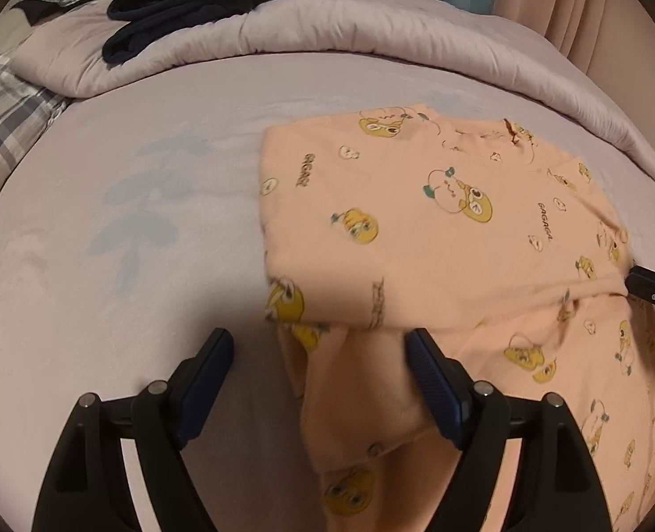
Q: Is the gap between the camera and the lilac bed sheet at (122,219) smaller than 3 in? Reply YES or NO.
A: NO
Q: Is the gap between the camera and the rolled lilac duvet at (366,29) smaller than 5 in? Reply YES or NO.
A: NO
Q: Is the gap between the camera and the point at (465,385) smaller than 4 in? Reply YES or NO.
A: YES
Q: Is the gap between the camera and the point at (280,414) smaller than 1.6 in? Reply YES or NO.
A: NO
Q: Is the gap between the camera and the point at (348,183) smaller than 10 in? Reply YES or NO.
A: YES
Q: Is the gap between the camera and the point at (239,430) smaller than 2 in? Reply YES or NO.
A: NO
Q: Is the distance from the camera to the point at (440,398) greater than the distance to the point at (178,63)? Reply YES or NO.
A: NO
